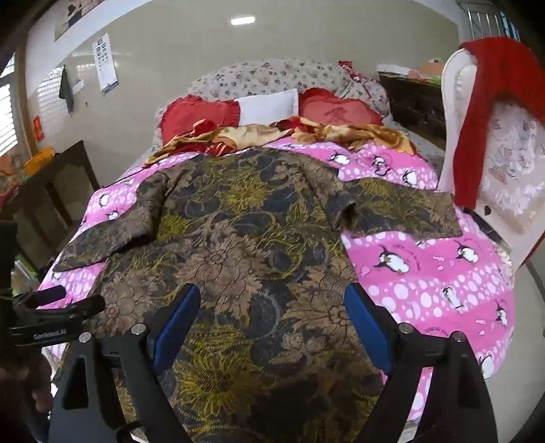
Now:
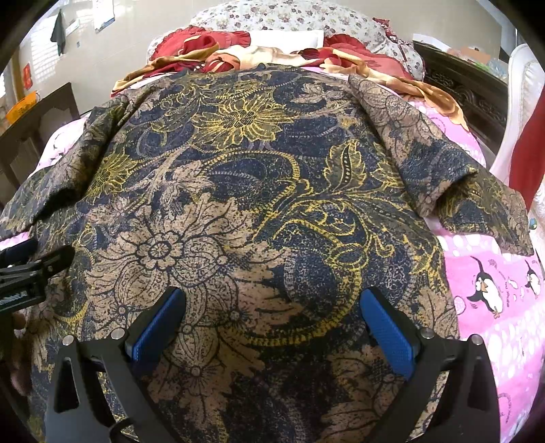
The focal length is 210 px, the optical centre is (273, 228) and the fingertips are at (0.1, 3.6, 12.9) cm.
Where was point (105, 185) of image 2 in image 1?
[171, 233]
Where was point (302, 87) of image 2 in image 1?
[275, 168]
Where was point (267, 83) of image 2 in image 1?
[255, 168]
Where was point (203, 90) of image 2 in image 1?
[219, 174]
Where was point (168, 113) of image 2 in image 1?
[200, 189]
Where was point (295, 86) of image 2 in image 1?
[271, 168]
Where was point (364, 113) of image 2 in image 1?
[307, 181]
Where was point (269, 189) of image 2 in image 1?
[261, 229]
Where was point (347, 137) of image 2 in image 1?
[298, 197]
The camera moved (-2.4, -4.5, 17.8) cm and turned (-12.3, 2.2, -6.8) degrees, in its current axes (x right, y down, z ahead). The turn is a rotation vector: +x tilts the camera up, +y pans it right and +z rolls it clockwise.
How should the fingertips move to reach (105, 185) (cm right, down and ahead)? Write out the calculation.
In image 1: (171, 233)
Lens distortion: too large to triangulate
Depth ~ 16.2 cm
Right of the camera ~ -17.4 cm
Down from the camera ~ -4.5 cm
From the fingertips = (right, down, depth) - fingertips = (-17.4, -4.5, 16.2) - (0.1, 3.6, 12.9) = (-17.5, -8.1, 3.3) cm
Between the fingers? no
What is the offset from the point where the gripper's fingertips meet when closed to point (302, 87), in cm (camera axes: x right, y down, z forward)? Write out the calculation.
In image 1: (275, 168)
Lens distortion: too large to triangulate
Depth ~ 19.2 cm
Right of the camera ~ 3.2 cm
Down from the camera ~ -15.7 cm
From the fingertips = (right, down, depth) - fingertips = (3.2, -15.7, 19.2) - (0.1, 3.6, 12.9) = (3.1, -19.3, 6.3) cm
Between the fingers? no
